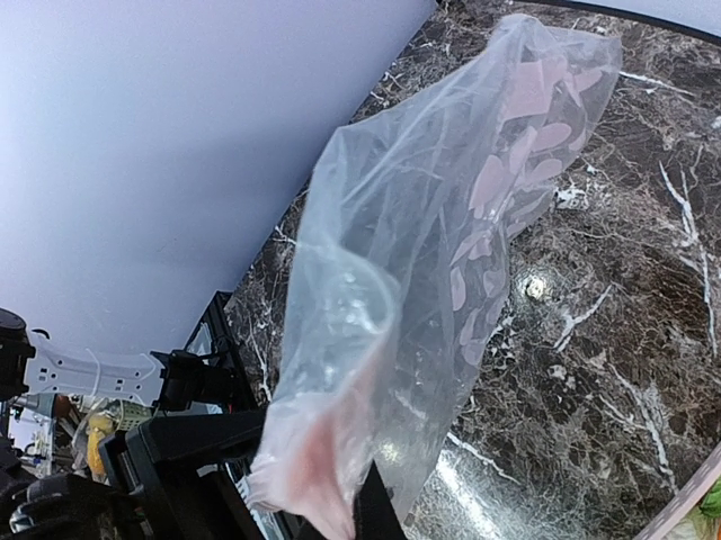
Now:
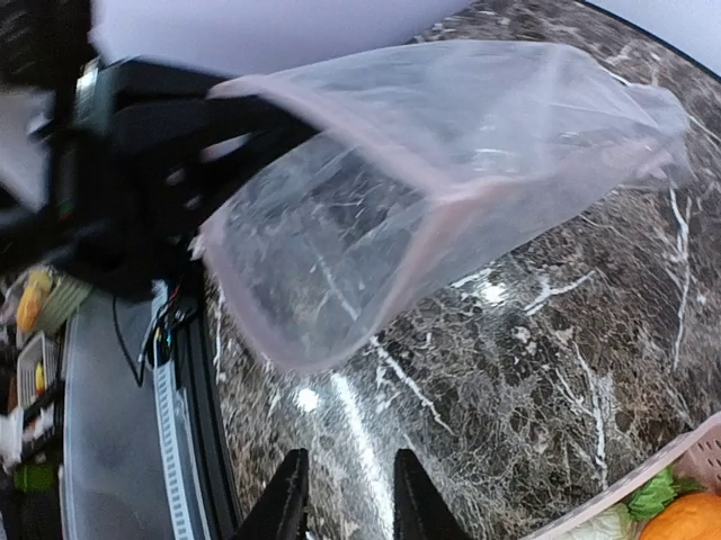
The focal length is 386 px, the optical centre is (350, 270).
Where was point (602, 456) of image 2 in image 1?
[665, 463]
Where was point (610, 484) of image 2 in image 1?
[680, 487]
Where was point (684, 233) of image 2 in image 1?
[687, 212]
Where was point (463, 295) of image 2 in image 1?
[493, 350]
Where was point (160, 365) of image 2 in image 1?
[237, 480]
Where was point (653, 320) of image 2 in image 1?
[682, 314]
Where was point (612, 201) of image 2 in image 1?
[608, 206]
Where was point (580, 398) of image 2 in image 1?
[630, 416]
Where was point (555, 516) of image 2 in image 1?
[636, 532]
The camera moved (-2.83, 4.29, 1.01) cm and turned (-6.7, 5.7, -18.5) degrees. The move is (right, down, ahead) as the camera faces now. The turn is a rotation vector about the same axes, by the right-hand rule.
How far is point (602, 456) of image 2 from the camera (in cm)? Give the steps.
In image 1: (665, 463)
Lens distortion: too large to triangulate
Estimated depth ≈ 21.9 cm
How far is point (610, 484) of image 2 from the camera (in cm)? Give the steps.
In image 1: (680, 487)
Lens distortion: too large to triangulate
Estimated depth ≈ 20.6 cm
